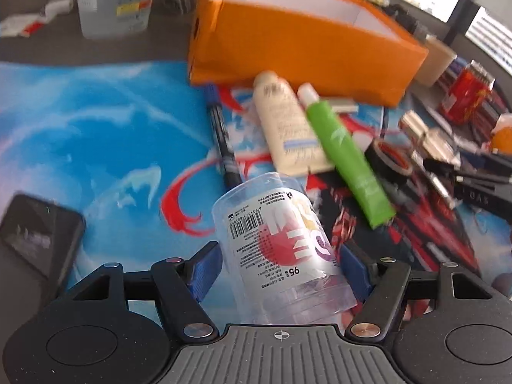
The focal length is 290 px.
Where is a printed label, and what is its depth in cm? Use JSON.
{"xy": [278, 242], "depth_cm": 12.2}
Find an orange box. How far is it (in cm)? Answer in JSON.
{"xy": [255, 23], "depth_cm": 24.8}
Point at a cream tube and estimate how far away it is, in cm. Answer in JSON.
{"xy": [296, 149], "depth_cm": 24.8}
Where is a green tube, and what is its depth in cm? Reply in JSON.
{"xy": [338, 144], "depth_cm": 26.0}
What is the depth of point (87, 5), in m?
0.266
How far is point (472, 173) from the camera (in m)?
0.232
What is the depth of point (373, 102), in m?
0.366
